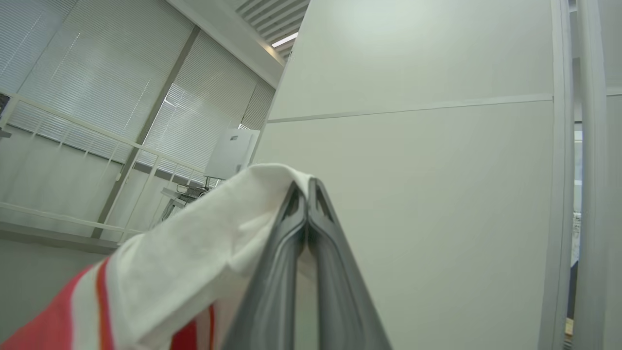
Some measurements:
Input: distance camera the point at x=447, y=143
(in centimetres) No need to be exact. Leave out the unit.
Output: 52
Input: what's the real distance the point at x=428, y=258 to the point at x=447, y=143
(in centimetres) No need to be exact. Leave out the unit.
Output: 25
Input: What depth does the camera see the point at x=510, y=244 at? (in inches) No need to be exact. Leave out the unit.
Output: 17
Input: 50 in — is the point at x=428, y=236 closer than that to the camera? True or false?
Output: True.
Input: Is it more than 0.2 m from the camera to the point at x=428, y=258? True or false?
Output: True.
